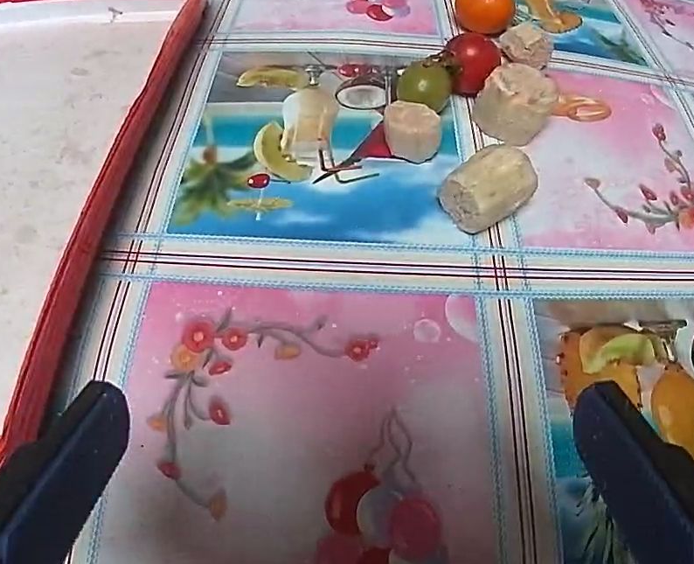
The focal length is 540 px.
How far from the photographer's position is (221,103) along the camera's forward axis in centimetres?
24.8

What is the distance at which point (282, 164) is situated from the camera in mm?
226

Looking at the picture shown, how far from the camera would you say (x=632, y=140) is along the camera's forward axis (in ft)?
0.805

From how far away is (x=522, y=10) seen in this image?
1.011 ft

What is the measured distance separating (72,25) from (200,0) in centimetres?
9.9

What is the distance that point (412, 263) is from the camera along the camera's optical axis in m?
0.202

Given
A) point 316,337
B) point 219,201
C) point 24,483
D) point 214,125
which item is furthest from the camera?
point 214,125

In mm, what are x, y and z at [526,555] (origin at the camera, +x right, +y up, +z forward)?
(54, -86, 144)

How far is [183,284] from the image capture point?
0.635ft

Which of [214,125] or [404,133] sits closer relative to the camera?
[404,133]

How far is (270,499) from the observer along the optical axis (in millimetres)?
154

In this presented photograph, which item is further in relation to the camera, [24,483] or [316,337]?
[316,337]

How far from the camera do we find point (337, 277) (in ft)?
0.649

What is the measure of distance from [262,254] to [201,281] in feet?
0.084

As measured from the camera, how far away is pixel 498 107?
227mm

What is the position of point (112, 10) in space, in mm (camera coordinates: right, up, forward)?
(-152, 171, 289)

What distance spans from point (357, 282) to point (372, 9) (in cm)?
19.5

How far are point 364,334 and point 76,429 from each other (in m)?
0.113

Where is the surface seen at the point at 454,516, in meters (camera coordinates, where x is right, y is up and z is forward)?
(0.032, -0.072, 0.152)

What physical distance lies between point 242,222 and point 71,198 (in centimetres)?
7.9

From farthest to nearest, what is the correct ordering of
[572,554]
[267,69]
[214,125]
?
[267,69]
[214,125]
[572,554]

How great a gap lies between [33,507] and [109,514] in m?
0.090

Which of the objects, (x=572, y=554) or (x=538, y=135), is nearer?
(x=572, y=554)
